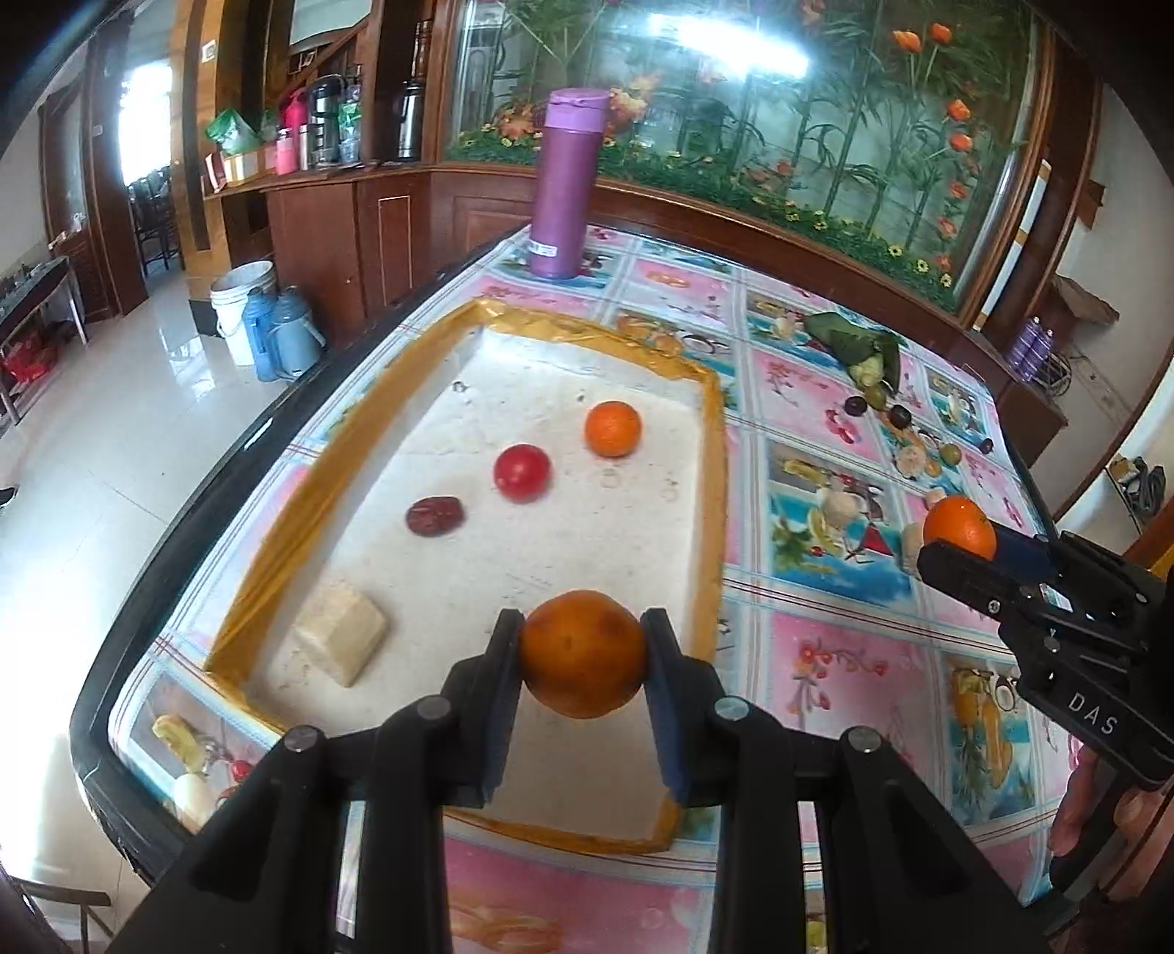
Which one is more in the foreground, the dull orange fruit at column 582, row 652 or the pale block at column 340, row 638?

the dull orange fruit

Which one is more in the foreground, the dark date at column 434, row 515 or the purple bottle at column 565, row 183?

the dark date

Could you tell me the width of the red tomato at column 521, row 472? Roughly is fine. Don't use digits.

three centimetres

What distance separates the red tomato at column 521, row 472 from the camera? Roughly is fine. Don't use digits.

twenty-three centimetres

